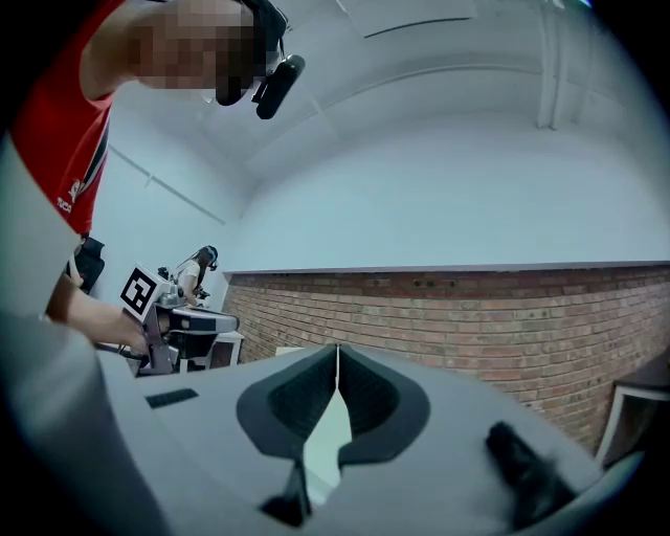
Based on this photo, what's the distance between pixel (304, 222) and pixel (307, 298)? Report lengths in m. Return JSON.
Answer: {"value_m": 0.68}
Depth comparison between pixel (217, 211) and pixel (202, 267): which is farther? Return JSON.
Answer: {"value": "pixel (217, 211)"}
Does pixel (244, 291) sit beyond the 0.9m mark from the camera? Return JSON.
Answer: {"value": true}
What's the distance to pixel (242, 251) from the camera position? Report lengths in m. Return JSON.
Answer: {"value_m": 1.84}
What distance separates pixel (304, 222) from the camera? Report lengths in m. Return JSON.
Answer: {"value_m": 1.39}
